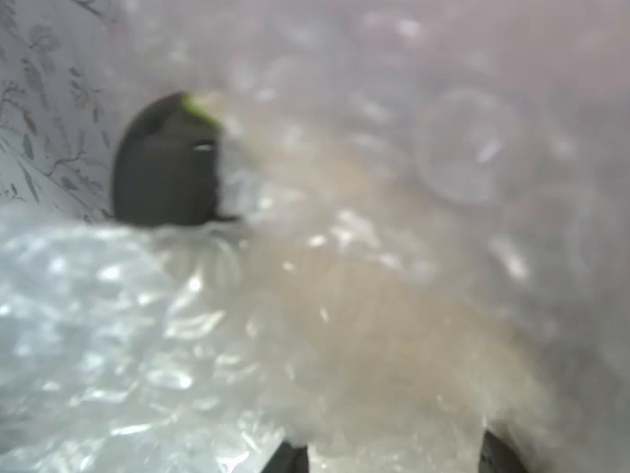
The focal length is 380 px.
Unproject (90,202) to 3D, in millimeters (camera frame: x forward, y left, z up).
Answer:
(241, 120, 17)

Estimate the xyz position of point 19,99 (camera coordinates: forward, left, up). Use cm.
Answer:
(24.6, 15.6, 6.9)

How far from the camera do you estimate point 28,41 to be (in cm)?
20.4

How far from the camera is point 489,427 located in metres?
0.082

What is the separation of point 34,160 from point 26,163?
2.0cm

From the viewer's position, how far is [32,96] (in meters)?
0.231

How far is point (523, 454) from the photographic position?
0.078 metres

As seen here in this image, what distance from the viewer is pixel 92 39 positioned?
0.539 feet

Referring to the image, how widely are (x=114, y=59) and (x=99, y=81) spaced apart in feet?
0.069

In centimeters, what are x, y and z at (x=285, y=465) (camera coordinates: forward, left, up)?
(8.3, 0.5, -4.5)

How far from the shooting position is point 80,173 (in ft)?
0.760

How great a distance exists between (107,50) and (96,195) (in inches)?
3.64

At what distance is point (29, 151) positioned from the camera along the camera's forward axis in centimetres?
27.4

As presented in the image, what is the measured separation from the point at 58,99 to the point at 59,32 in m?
0.039

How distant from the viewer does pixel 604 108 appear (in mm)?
54

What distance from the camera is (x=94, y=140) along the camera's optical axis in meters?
0.203
